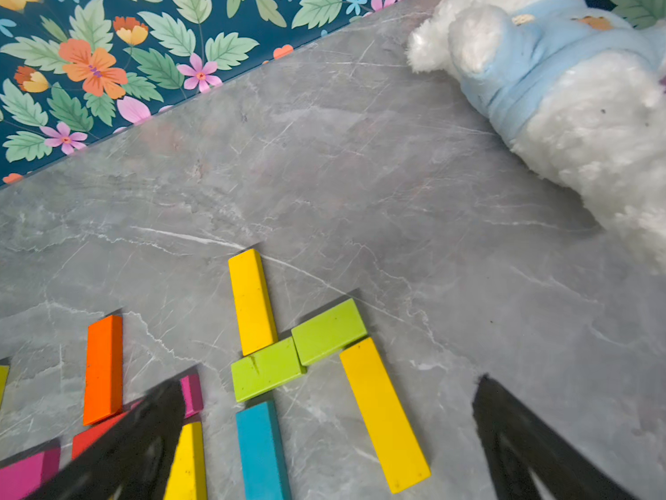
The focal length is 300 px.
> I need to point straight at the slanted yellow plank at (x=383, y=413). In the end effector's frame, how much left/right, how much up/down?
Shift 47 millimeters to the right and 124 millimeters down.
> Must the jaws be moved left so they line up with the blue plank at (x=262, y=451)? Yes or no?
Yes.
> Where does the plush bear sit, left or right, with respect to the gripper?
It's right for the plush bear.
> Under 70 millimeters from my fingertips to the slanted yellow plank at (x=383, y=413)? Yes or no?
No.
